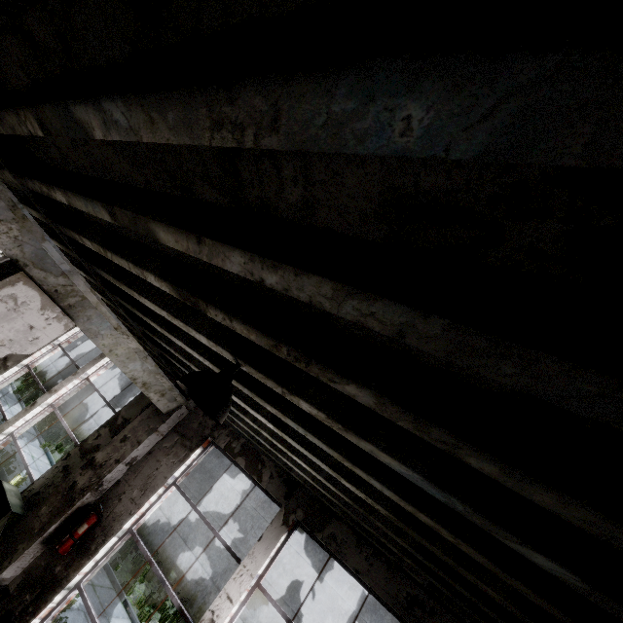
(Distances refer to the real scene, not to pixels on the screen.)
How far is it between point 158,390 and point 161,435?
886 millimetres

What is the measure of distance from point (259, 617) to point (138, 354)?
12.0 metres

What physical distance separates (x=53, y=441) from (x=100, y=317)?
13.6 m

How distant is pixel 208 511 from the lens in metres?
13.7

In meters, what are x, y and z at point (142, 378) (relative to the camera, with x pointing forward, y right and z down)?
(4.86, -2.63, 1.04)

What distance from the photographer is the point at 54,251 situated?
134 inches

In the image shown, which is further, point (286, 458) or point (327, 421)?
point (286, 458)

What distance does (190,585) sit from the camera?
1195 cm

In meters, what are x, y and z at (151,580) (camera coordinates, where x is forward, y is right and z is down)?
(11.17, -5.74, 9.65)

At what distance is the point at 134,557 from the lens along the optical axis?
11.4 meters

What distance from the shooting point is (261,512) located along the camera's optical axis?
13.3 metres

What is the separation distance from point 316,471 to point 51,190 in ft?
11.3

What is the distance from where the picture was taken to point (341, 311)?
103 cm

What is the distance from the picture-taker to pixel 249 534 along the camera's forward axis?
1282cm

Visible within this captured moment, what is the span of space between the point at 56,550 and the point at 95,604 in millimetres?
5697

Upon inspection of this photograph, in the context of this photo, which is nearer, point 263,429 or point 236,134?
point 236,134

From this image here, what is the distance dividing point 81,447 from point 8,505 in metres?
1.12

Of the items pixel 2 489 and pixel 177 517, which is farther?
pixel 177 517

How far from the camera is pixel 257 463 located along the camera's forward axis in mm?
4805

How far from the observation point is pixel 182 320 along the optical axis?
2.62 metres

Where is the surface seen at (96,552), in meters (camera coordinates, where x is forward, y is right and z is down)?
(4.31, -2.97, 3.34)

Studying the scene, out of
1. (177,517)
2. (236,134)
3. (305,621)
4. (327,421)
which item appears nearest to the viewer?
(236,134)

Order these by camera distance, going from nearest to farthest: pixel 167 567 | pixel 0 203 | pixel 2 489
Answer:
1. pixel 0 203
2. pixel 2 489
3. pixel 167 567
